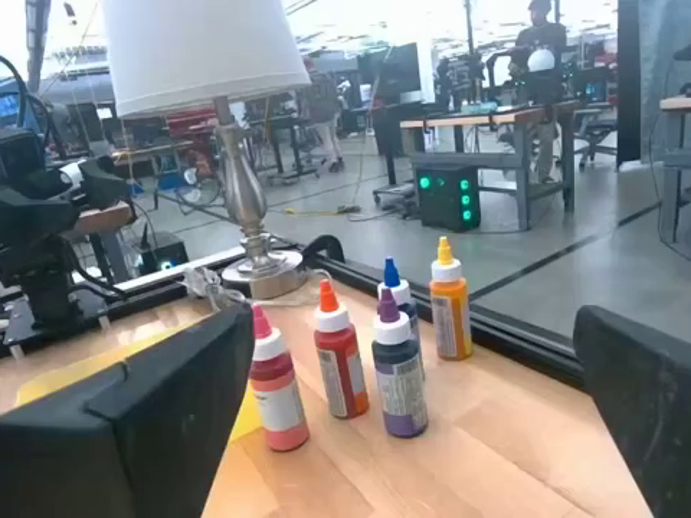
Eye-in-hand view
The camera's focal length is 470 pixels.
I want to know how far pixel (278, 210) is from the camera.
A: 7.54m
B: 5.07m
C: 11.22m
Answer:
B
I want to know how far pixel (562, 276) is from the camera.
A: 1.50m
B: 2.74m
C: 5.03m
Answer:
B
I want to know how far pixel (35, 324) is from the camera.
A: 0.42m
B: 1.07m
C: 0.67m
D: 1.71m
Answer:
C
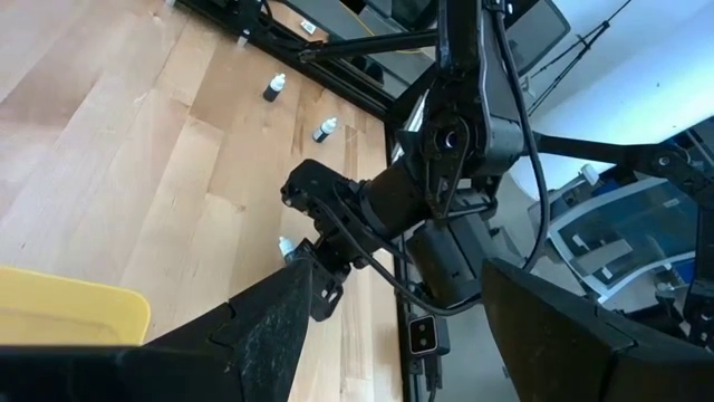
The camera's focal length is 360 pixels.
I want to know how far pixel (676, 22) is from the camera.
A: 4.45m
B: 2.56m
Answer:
B
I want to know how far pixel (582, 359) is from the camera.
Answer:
0.06m
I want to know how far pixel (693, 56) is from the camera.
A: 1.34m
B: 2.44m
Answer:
B
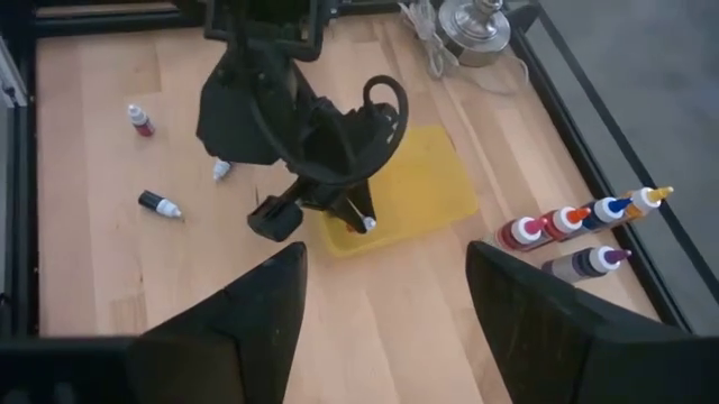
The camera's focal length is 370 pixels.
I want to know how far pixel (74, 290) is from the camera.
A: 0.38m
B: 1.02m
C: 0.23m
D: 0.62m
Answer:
A
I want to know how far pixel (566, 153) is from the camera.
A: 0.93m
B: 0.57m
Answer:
B
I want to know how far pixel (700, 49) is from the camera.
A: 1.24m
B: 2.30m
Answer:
B
